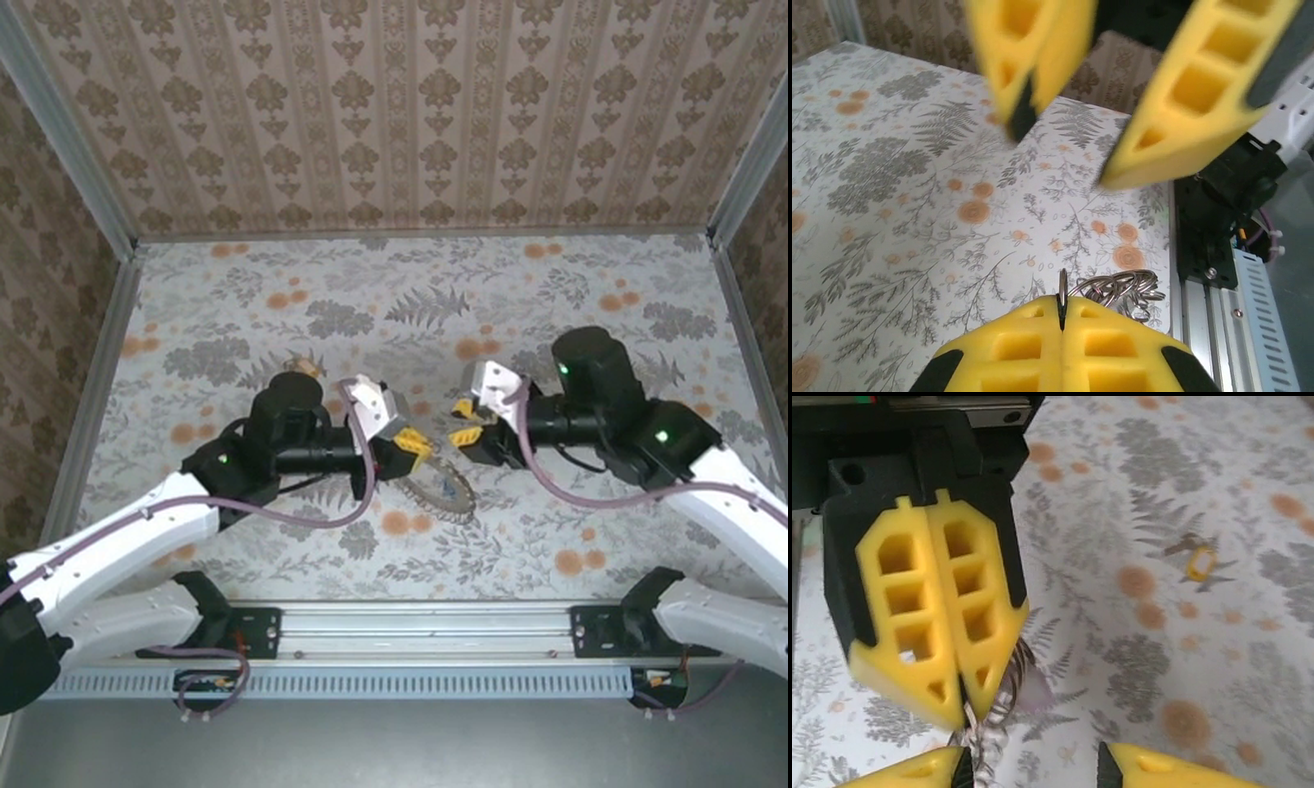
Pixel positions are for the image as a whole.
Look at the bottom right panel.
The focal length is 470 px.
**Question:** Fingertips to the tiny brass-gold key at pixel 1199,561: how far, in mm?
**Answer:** 434

